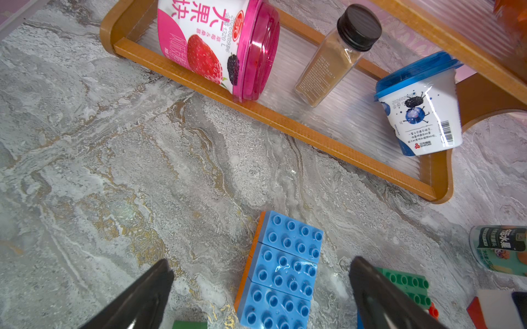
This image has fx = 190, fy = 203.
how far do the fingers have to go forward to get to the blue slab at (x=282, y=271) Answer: Approx. 52 mm.
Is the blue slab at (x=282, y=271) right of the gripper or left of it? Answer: I'd say right.
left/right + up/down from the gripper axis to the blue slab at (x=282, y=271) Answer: Move the gripper 20 mm right and 81 mm down.
